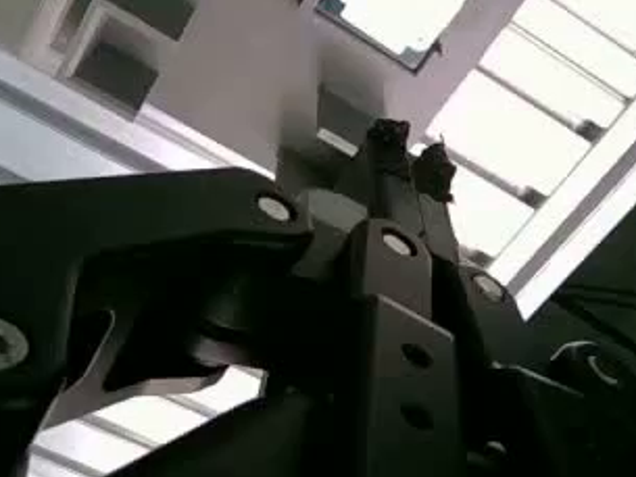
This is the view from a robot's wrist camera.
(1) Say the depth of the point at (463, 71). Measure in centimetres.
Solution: I'd estimate 34.2 centimetres.
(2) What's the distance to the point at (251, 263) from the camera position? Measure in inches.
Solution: The point at (251, 263) sits about 4.3 inches away.
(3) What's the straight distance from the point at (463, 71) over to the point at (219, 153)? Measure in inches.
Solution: Approximately 4.5 inches.
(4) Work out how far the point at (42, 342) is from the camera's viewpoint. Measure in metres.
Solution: About 0.076 metres.
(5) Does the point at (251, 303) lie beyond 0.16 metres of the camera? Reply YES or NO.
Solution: NO
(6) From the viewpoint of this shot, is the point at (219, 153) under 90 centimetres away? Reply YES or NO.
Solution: YES
